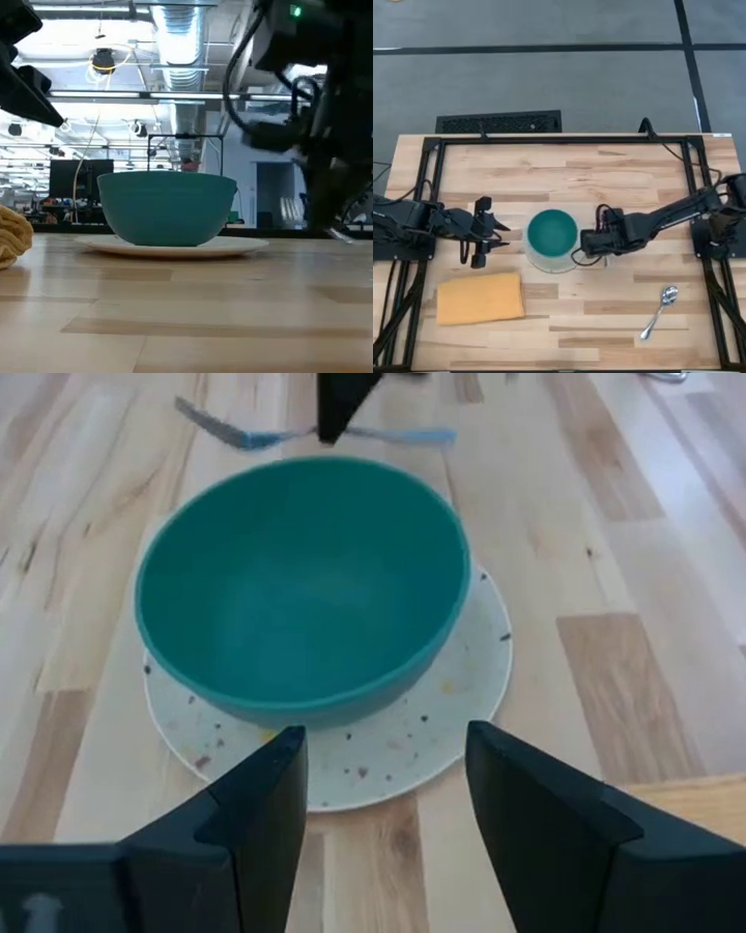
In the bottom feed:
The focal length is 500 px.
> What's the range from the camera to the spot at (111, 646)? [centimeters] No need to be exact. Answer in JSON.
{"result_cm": 29}
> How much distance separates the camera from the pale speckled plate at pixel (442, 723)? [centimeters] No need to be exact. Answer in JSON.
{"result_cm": 25}
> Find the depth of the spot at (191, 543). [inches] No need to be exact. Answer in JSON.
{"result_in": 10}
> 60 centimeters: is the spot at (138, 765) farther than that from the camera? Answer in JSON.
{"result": false}
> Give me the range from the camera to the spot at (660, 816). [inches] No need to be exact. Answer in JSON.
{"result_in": 3}
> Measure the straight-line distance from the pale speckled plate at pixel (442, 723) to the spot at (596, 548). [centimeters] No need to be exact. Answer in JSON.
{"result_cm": 16}
